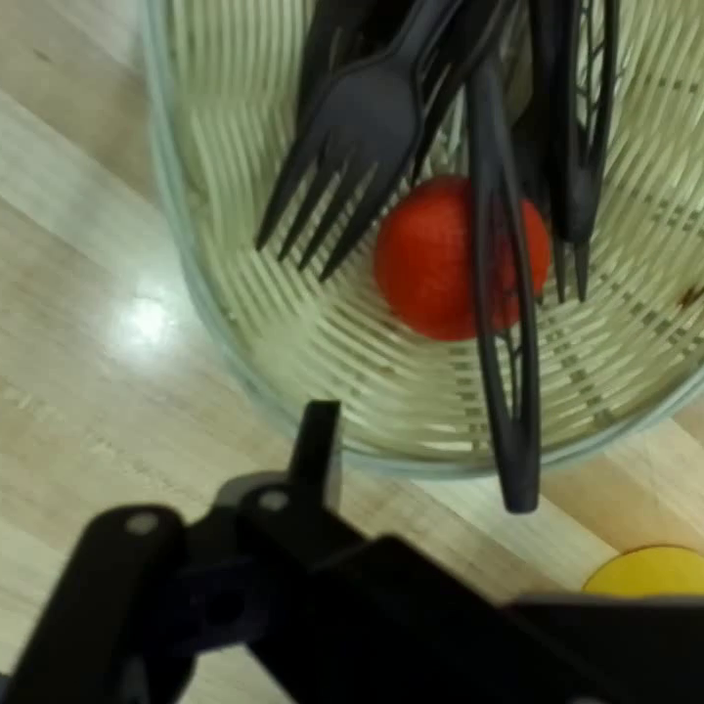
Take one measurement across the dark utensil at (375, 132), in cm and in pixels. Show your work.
Physical size ≈ 2.4 cm
Edges: (314, 104), (414, 150)
Apparent size = sqrt((414 - 314)^2 + (150 - 104)^2) = 110 px
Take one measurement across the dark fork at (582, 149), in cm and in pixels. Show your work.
Physical size ≈ 1.4 cm
Edges: (553, 147), (607, 151)
Apparent size = sqrt((607 - 553)^2 + (151 - 147)^2) = 54 px
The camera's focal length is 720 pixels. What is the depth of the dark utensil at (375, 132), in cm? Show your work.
Distance from the camera = focal length * physical size / apparent size = 720 * 2.4 / 110 = 15.7 cm
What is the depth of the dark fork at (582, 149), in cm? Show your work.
Distance from the camera = focal length * physical size / apparent size = 720 * 1.4 / 54 = 18.7 cm
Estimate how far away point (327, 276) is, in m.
0.177
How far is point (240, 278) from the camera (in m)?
0.169
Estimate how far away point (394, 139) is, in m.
0.161
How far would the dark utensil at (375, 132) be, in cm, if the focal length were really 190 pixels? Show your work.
Distance from the camera = focal length * physical size / apparent size = 190 * 2.4 / 110 = 4.1 cm
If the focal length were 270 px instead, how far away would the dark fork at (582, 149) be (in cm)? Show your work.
Distance from the camera = focal length * physical size / apparent size = 270 * 1.4 / 54 = 7.0 cm
